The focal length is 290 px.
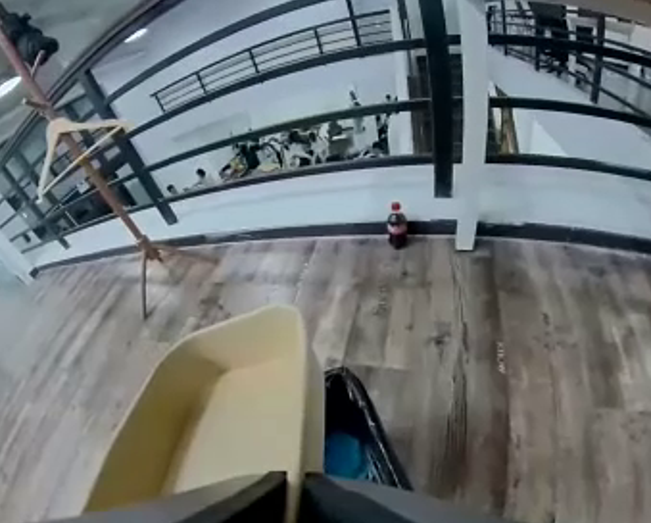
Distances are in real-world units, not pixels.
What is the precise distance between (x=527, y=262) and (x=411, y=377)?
1.744 ft

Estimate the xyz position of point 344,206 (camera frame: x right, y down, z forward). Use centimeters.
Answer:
(7.3, -20.6, 111.5)

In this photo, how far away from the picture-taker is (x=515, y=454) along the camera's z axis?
1.463 ft

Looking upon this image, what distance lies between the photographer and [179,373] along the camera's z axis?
185mm

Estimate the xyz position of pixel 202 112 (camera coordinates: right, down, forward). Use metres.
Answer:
(-2.876, -3.758, 6.667)

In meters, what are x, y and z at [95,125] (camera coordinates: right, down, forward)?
(-0.678, -0.454, 0.730)

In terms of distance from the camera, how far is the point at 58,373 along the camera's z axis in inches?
35.73

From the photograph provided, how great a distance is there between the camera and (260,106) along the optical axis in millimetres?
6414

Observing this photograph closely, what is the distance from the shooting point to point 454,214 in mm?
950

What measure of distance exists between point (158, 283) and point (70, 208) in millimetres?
1075

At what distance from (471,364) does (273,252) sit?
78.6cm

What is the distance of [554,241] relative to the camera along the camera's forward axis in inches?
33.72

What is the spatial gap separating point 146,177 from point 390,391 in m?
1.379

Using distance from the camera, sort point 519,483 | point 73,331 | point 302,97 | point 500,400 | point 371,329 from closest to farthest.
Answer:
point 519,483 → point 500,400 → point 371,329 → point 73,331 → point 302,97

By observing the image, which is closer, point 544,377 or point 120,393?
point 544,377

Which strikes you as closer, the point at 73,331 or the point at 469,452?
the point at 469,452

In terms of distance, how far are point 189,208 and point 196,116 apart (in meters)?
6.666

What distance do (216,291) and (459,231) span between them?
855 mm

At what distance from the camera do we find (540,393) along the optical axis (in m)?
0.526

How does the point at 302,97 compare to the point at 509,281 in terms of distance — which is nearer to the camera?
the point at 509,281

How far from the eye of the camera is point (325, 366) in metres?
0.701

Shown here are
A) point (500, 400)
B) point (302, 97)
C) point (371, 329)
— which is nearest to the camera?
point (500, 400)

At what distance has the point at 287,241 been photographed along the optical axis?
3.795 feet
